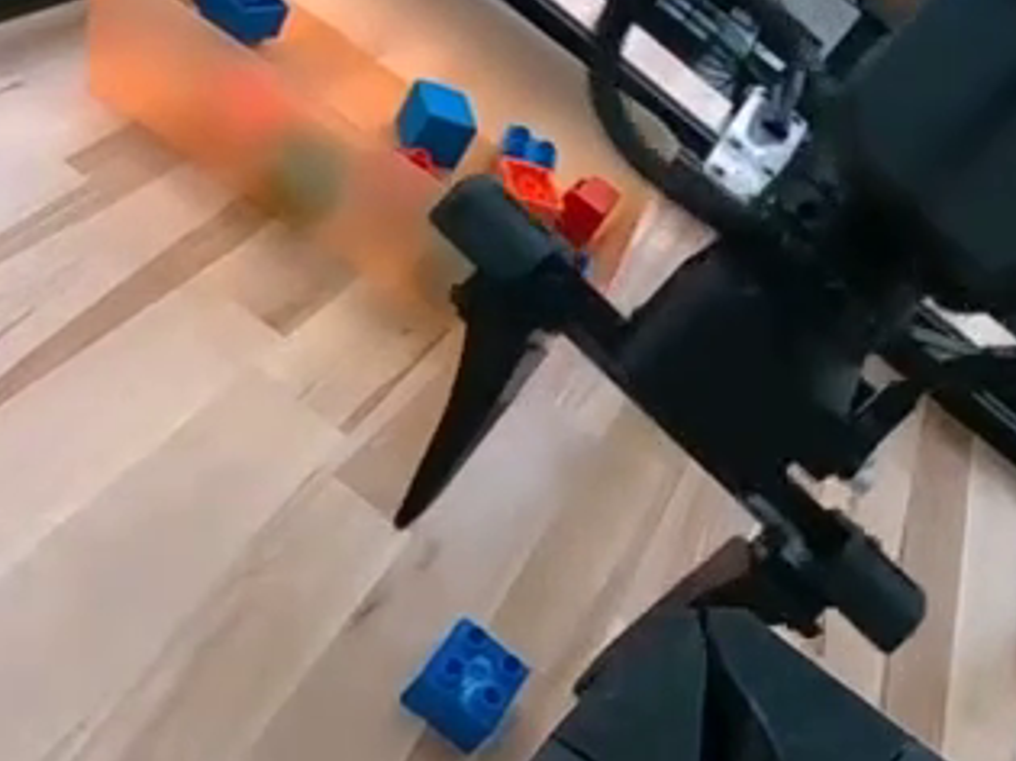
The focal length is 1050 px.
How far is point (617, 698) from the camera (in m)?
0.082
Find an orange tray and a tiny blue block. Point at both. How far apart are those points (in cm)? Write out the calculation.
Orange tray: pixel (395, 20), depth: about 58.6 cm
Tiny blue block: pixel (459, 694), depth: about 35.4 cm
Difference across the image: about 33.8 cm
Depth difference = 58.6 - 35.4 = 23.2 cm
Total distance = sqrt(difference across the image^2 + depth difference^2) = sqrt(33.8^2 + 23.2^2) = 41.0 cm
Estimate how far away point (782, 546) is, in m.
0.297
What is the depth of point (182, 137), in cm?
45.5
